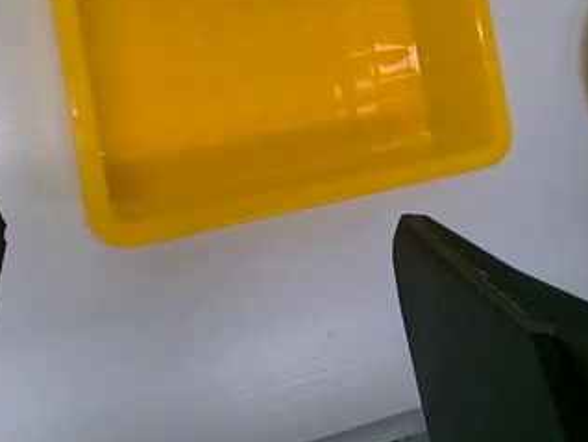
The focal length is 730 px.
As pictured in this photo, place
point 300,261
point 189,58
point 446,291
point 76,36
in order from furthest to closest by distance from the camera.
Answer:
1. point 300,261
2. point 189,58
3. point 76,36
4. point 446,291

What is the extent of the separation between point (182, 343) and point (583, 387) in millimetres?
358

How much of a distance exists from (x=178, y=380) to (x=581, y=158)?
1.054 ft

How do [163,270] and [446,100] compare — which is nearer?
[163,270]

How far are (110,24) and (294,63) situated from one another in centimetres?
11.4

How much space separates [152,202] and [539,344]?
0.324m

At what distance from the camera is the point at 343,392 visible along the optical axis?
0.464 meters

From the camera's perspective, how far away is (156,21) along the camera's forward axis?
399 millimetres

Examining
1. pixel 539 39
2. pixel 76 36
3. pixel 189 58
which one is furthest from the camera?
pixel 539 39

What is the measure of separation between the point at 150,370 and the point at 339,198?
14.3 cm

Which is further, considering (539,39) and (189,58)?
(539,39)

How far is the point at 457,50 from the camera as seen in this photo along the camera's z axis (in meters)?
0.438

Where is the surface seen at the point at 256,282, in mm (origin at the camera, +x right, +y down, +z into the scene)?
(-23, 35, 435)

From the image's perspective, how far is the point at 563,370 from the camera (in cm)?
8.1

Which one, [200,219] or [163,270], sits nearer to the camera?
[200,219]

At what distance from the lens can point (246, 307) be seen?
1.423 ft

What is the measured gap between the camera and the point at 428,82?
0.466 m

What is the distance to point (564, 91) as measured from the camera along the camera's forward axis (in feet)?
1.717

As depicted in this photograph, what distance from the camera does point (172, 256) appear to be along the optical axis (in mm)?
413

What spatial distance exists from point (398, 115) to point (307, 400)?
18.4 centimetres

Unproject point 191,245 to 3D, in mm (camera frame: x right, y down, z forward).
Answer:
(-59, 13, 417)

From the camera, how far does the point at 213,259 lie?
42.4 cm

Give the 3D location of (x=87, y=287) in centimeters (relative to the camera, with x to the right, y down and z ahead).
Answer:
(-11.3, 3.6, 39.5)
